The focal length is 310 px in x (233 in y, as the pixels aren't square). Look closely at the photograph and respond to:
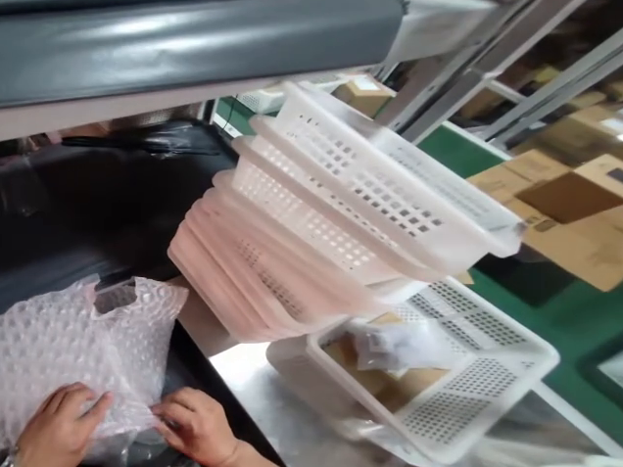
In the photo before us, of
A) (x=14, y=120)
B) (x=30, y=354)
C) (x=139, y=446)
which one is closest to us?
(x=14, y=120)

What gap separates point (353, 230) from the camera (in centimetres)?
36.2

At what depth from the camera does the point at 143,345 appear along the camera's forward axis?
48.4 centimetres

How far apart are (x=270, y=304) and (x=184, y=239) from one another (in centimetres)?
21.4

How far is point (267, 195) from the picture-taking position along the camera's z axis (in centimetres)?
41.9

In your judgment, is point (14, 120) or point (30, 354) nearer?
point (14, 120)

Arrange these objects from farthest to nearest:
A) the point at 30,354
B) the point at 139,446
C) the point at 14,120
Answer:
the point at 139,446 > the point at 30,354 > the point at 14,120

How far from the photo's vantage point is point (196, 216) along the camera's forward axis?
47.3cm

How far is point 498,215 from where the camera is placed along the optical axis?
68.7 centimetres

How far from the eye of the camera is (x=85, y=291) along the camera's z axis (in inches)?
16.93

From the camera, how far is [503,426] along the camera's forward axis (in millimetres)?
886

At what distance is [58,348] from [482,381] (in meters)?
0.86

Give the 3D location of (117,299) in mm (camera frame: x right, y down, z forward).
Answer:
(-463, 216, 670)

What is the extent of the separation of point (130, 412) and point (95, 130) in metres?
1.03

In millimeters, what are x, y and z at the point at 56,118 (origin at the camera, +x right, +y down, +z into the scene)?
(-194, -131, 213)

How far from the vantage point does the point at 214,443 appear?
33.8 cm

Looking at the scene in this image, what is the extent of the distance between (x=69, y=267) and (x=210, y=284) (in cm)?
31.9

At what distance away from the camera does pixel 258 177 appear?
1.391 feet

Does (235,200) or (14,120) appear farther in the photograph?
(235,200)

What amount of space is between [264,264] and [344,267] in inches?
4.43

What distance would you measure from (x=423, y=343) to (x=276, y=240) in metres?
0.58

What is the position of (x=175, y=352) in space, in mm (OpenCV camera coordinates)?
(-291, 377, 656)
